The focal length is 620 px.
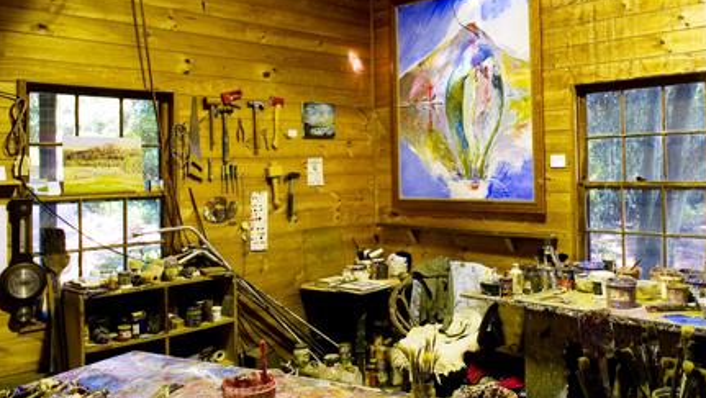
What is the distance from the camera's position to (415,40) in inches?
213

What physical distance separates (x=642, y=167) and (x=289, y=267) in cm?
281

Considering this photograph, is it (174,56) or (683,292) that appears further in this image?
(174,56)

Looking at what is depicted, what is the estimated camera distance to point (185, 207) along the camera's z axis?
447cm

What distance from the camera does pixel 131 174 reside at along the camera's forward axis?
13.8 feet

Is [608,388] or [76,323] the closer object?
[608,388]

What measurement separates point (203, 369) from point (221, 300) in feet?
6.46

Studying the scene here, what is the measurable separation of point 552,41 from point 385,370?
9.05 ft

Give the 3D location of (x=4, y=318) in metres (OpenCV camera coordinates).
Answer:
(-1.95, 0.67, 3.71)

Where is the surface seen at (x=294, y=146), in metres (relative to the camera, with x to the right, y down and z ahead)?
(-0.47, -0.43, 5.13)

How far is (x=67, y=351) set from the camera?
150 inches

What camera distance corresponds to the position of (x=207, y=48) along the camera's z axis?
4.63m

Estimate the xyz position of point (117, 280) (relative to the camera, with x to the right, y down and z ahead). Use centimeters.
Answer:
(-139, 48, 384)

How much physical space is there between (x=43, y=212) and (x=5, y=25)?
3.59ft

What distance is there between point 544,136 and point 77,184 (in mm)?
3209

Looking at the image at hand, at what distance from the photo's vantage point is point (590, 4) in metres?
4.31

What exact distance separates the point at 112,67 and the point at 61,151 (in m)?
0.64

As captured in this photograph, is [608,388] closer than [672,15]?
Yes

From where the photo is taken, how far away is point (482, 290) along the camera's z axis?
3.84 m

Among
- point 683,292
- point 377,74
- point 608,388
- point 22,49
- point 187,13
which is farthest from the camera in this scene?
point 377,74

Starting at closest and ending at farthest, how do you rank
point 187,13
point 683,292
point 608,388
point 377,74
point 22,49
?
point 608,388 → point 683,292 → point 22,49 → point 187,13 → point 377,74

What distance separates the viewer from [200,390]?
231cm

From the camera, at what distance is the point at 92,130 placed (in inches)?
162
